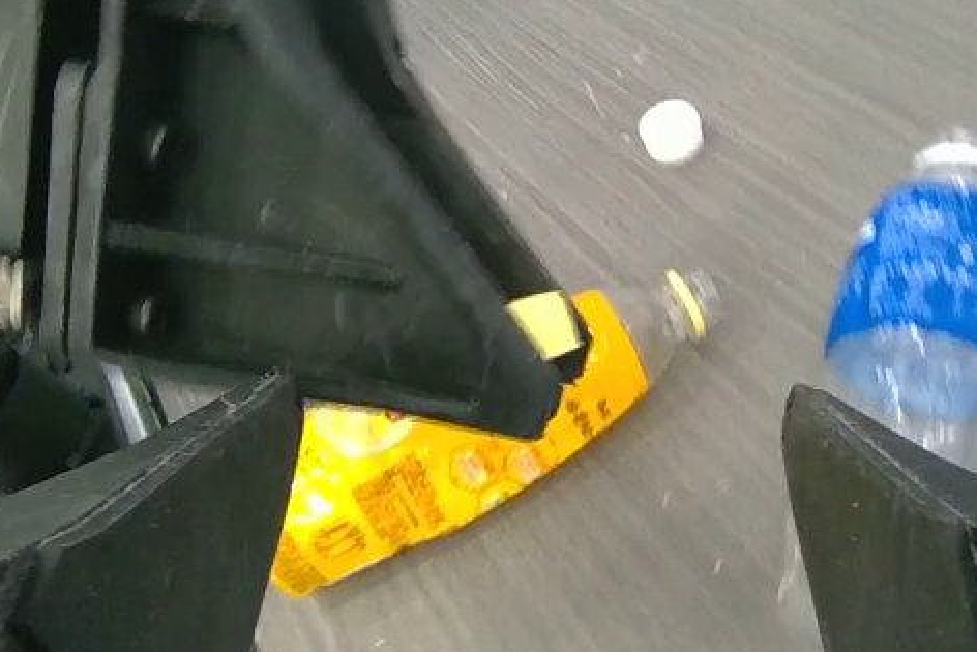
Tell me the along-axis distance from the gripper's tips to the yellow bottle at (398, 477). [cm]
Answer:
Approx. 8.7 centimetres.
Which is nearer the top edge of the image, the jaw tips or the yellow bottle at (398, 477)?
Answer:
The jaw tips.
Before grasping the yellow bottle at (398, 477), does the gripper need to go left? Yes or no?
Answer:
yes
